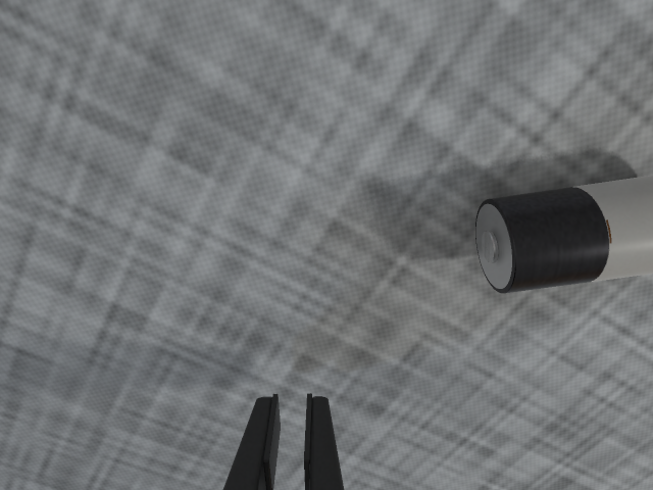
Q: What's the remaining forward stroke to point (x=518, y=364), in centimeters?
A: Roughly 1.9 centimeters.
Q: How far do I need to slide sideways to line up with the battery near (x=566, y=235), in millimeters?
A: 68 millimeters to the right.
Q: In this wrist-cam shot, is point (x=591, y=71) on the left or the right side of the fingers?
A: Right.
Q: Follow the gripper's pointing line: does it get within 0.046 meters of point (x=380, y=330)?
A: Yep.
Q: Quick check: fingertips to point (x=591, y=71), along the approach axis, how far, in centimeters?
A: Roughly 2.0 centimeters.
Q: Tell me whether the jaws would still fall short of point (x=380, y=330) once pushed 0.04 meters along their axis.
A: Nope.
